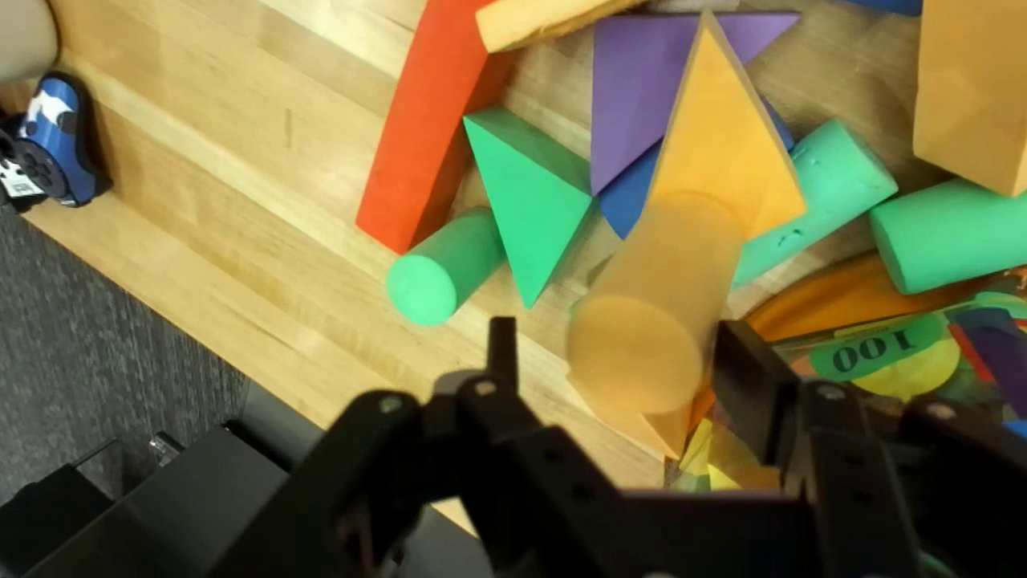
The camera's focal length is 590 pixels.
After a horizontal flip of the picture, which one should I tell a viewer is the rightmost, the smooth yellow-orange cylindrical block at [643, 323] or the cylinder at [436, 275]? the cylinder
If the image were rotated by 180 degrees, would the cylinder at [436, 275] lie to the right or left of the smooth yellow-orange cylindrical block at [643, 323]? right
If the camera focused exactly on the smooth yellow-orange cylindrical block at [643, 323], would the cylinder at [436, 275] be blurred because it lies behind the focus or in front of the focus? behind the focus
Would the cylinder at [436, 275] need a longer hook than the smooth yellow-orange cylindrical block at [643, 323] to pull it in to the camera? yes
